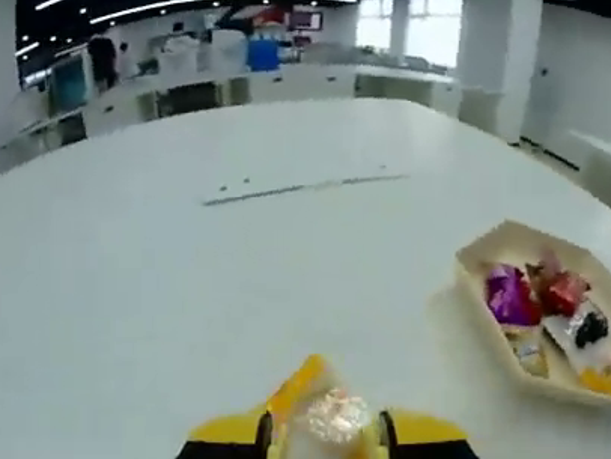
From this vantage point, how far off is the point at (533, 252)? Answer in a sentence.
It's roughly 0.271 m from the lens.

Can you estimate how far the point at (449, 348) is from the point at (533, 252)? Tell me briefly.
roughly 0.170 m

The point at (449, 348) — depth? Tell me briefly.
Depth: 0.194 m.

